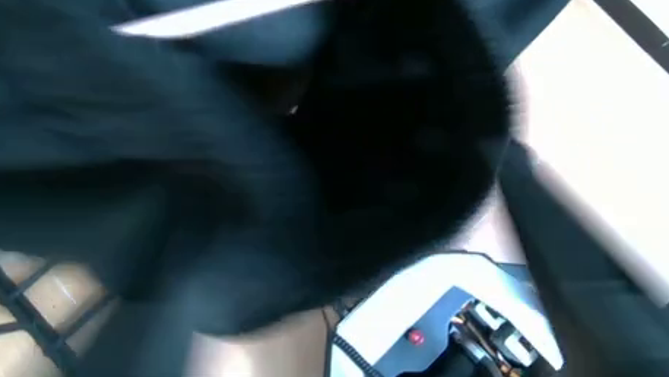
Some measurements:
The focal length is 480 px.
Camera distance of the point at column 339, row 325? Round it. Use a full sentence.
From the viewpoint of this photo, the point at column 339, row 325 is 38 inches away.

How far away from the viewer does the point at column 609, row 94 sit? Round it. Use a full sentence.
The camera sees the point at column 609, row 94 at a depth of 55 inches.

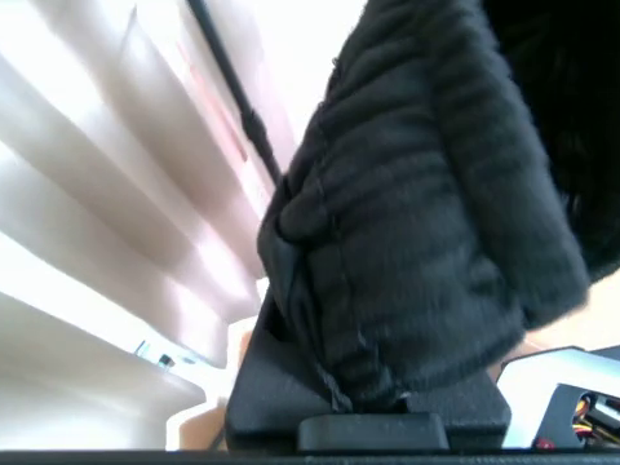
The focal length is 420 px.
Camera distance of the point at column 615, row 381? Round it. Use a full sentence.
From the viewpoint of this photo, the point at column 615, row 381 is 34 inches away.

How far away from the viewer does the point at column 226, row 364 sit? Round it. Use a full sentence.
The camera sees the point at column 226, row 364 at a depth of 52 inches.

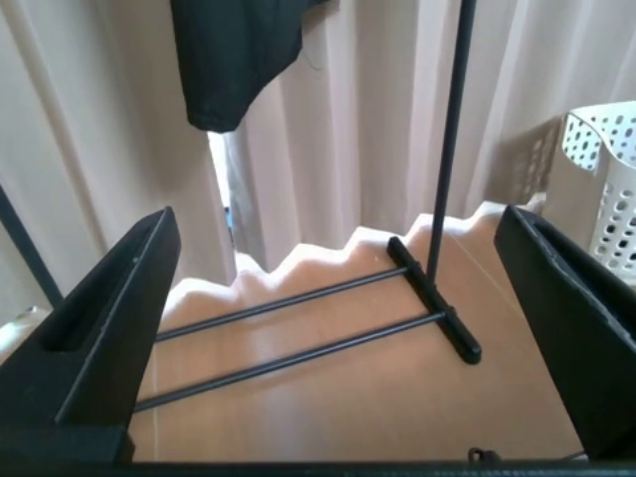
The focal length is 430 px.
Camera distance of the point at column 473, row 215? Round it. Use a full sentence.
From the viewpoint of this photo, the point at column 473, row 215 is 50 inches away.

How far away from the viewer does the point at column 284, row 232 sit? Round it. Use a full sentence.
The camera sees the point at column 284, row 232 at a depth of 44 inches.

